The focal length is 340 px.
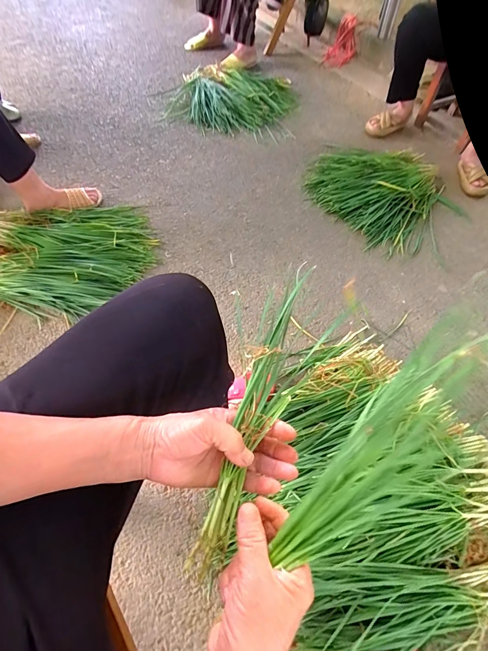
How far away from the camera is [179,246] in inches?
49.78

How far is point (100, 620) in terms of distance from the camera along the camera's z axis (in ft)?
0.927

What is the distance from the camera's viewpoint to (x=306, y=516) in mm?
610

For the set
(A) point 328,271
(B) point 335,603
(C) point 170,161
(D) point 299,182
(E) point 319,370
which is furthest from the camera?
(C) point 170,161

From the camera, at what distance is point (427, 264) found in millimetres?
1143

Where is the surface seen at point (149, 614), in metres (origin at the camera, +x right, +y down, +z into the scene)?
(-0.172, 0.524, 0.610)

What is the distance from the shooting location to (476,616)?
0.591 meters

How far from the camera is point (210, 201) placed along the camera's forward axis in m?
1.482

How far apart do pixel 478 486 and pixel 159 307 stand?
0.633 m

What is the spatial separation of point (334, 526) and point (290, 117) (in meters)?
1.971

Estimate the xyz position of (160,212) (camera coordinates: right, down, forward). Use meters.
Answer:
(-0.368, -0.495, 1.480)

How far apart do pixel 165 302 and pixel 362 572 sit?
1.872ft

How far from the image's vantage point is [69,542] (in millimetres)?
292

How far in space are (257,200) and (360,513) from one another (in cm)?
121.4

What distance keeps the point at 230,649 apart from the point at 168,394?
216 millimetres

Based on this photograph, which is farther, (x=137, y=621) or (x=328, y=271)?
(x=328, y=271)

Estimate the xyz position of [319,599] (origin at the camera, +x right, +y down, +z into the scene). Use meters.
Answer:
(0.128, 0.465, 0.573)

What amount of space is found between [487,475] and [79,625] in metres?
0.656

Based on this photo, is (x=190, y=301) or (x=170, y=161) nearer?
(x=190, y=301)

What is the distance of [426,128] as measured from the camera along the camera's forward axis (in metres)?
1.642

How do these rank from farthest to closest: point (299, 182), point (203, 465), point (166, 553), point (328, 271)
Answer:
1. point (299, 182)
2. point (328, 271)
3. point (166, 553)
4. point (203, 465)

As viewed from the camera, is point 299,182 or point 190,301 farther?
point 299,182

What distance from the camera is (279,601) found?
251 mm
